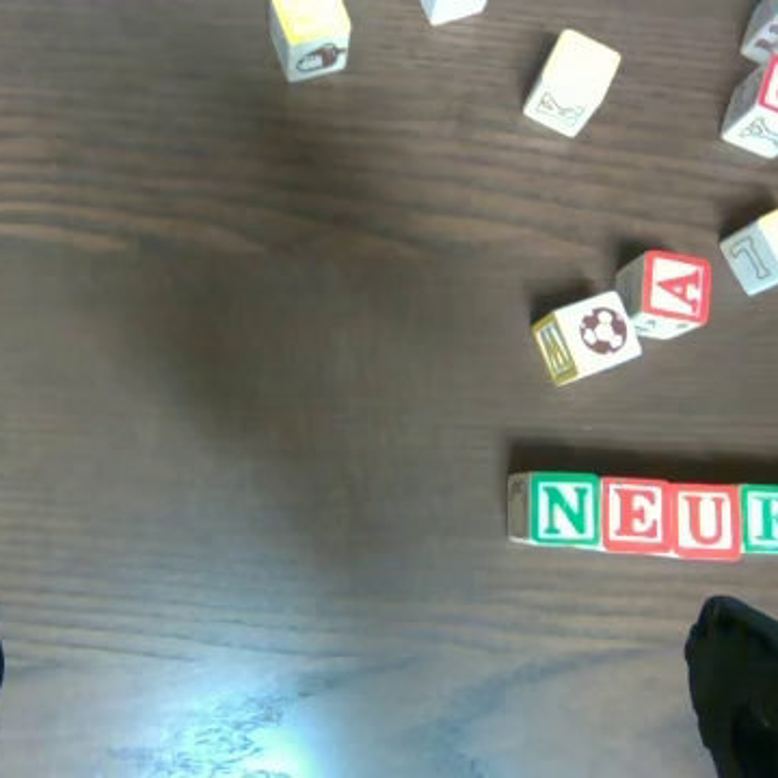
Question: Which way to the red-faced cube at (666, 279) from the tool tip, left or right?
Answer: right

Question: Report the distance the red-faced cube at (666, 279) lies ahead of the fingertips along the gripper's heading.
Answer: Approximately 22.5 cm.

